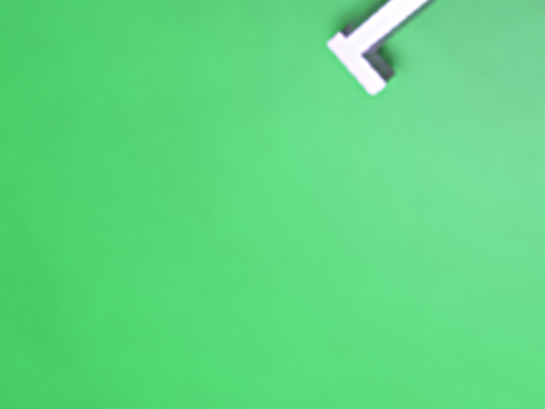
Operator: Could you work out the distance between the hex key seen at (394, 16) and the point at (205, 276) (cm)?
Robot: They're about 11 centimeters apart.
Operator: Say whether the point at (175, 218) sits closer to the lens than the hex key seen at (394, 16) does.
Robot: No.
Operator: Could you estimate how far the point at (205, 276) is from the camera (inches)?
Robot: Around 11 inches.
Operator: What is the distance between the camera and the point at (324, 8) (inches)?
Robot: Depth: 9 inches.
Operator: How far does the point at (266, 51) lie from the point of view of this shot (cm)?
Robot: It's 23 centimeters away.
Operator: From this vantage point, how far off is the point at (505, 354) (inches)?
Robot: 10 inches or so.
